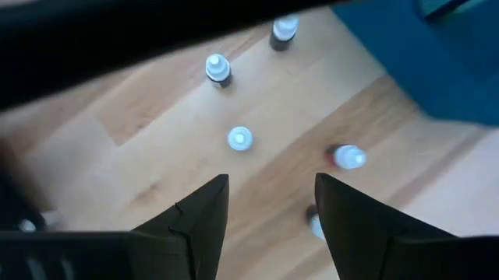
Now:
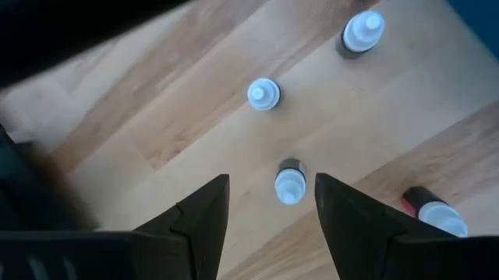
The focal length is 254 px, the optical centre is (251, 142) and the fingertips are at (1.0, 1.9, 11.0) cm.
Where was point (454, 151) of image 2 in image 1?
[354, 116]
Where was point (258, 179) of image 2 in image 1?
[213, 147]
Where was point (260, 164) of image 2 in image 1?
[215, 134]
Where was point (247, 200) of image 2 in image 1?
[203, 166]
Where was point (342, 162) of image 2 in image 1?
[279, 128]
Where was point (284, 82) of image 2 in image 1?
[233, 68]
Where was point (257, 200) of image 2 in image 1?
[212, 166]
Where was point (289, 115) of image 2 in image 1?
[237, 94]
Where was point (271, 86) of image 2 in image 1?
[223, 60]
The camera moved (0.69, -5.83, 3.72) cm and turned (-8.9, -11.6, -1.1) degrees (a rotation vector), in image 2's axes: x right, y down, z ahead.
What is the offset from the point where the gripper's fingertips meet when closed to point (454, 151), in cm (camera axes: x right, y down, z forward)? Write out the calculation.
Match in image 1: (354, 116)
Lens distortion: small
Corrected for the turn = (354, 116) rotated by (8.9, 11.6, 1.1) degrees = (426, 72)
Shift in y = 72 - 151 = -79 px
Pixels from centre = 72 - 142 = -70 px
Depth = (focal length * move down - pixels from centre * move ahead) / shift = (254 * (-5.83) - (-70) * 3.72) / (-79) = (-1480.82 - (-260.4)) / (-79) = -1220.42 / (-79) = 15.4 cm
Right of the camera ≈ 12.6 cm
Down from the camera ≈ 0.5 cm
From the fingertips = (right, down, depth) - fingertips = (12.6, 0.5, 15.4) - (1.0, 1.9, 11.0) = (11.6, -1.4, 4.4) cm
Between the fingers? no
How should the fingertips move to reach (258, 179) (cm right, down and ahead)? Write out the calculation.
Match in image 1: (213, 147)
Lens distortion: small
Corrected for the turn = (213, 147) rotated by (8.9, 11.6, 1.1) degrees = (265, 107)
Shift in y = 107 - 179 = -72 px
Pixels from centre = 107 - 142 = -35 px
Depth = (focal length * move down - pixels from centre * move ahead) / shift = (254 * (-5.83) - (-35) * 3.72) / (-72) = (-1480.82 - (-130.2)) / (-72) = -1350.62 / (-72) = 18.8 cm
Right of the camera = (x - centre x) * depth / focal length = (258 - 251) * 18.8 / 254 = 0.5 cm
Down from the camera = (y - centre y) * depth / focal length = (179 - 142) * 18.8 / 254 = 2.7 cm
From the fingertips = (right, down, depth) - fingertips = (0.5, 2.7, 18.8) - (1.0, 1.9, 11.0) = (-0.5, 0.8, 7.8) cm
Between the fingers? no
